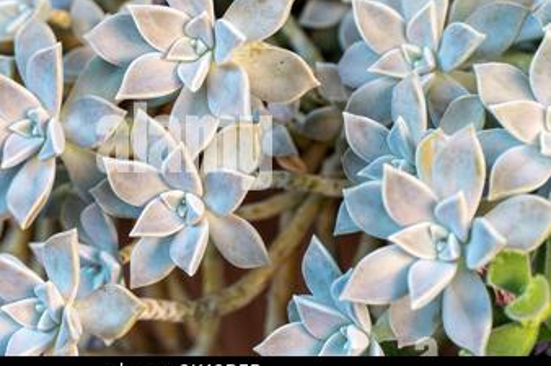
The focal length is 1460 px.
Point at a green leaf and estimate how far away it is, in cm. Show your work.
Position in the image: (512, 340)
Edges: (488, 347), (537, 334)
Size in pixels = sqrt((537 - 488)**2 + (347 - 334)**2) = 51 px
Physical size ~ 1.7 cm
Depth = focal length * physical size / size in pixels = 1460 * 1.7 / 51 = 48.7 cm
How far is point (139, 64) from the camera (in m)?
0.51
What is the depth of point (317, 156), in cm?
58.6
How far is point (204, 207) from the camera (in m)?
0.51
